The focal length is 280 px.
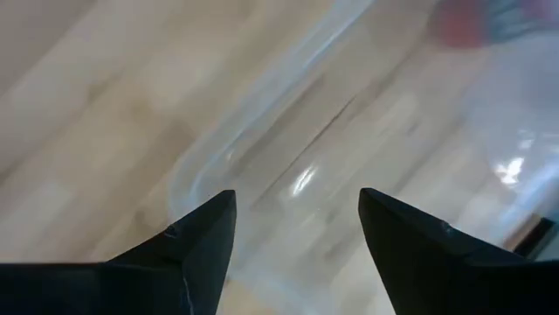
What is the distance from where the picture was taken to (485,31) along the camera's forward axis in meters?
0.334

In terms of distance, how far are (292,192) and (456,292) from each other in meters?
0.249

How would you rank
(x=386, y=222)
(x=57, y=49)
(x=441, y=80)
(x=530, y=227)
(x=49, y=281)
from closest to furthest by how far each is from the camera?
(x=49, y=281) → (x=386, y=222) → (x=57, y=49) → (x=441, y=80) → (x=530, y=227)

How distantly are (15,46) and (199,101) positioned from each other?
5.71 inches

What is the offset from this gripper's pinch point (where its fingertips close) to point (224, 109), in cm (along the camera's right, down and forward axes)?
(-6.2, -6.3, 16.5)

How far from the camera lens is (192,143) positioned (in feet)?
0.895

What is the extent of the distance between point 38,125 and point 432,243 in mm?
296

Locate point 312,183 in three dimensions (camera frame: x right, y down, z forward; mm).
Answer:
(38, 30, 315)

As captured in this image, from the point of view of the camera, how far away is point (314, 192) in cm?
31.8

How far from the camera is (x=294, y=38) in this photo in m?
0.278

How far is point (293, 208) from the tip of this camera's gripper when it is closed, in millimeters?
210

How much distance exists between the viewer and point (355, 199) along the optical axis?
33.5 cm

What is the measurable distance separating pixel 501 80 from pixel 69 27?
471 millimetres

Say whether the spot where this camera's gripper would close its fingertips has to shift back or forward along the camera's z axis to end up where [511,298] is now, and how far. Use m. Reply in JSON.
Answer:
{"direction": "back", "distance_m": 0.059}

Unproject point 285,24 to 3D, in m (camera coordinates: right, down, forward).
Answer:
(0.007, -0.126, 0.273)

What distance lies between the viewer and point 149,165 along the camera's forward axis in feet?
0.875

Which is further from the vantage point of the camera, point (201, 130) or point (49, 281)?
point (201, 130)

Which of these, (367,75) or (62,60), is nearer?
(62,60)

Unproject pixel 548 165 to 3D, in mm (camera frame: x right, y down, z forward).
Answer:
(396, 14, 410)

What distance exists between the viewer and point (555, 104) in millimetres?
389

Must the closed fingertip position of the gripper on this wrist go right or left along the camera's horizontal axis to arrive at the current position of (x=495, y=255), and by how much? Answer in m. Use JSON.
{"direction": "right", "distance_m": 0.037}

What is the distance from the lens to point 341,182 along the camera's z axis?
325 mm

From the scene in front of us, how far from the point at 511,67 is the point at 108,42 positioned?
454 mm

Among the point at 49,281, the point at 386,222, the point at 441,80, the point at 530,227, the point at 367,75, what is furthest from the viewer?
the point at 530,227

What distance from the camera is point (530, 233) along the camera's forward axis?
0.429 m

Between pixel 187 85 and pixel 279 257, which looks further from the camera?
pixel 279 257

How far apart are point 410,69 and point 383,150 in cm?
9.6
